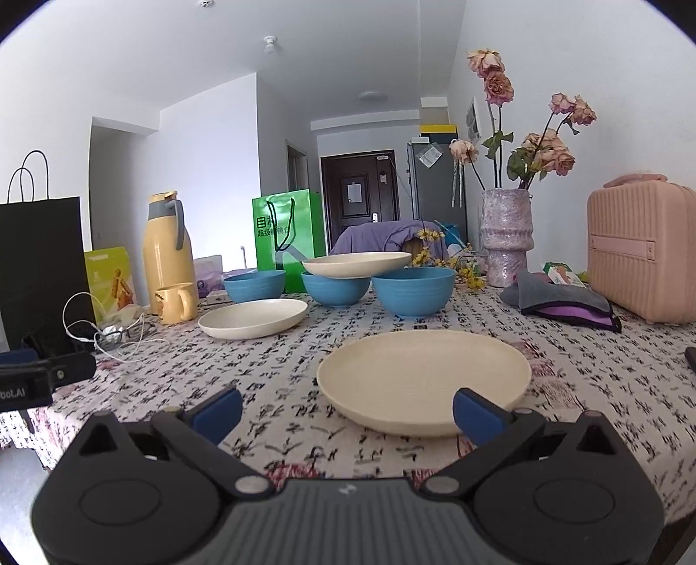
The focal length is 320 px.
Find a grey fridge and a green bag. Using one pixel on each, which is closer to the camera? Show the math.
Grey fridge: pixel (431, 185), depth: about 304.2 cm
Green bag: pixel (288, 220), depth: about 80.4 cm
Depths: 80.4 < 304.2
Closer: green bag
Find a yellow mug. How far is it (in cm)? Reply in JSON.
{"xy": [177, 300], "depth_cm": 61.2}
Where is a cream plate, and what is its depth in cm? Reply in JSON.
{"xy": [395, 383], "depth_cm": 29.8}
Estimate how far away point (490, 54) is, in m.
0.443
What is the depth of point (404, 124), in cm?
432.2
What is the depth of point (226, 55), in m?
2.095
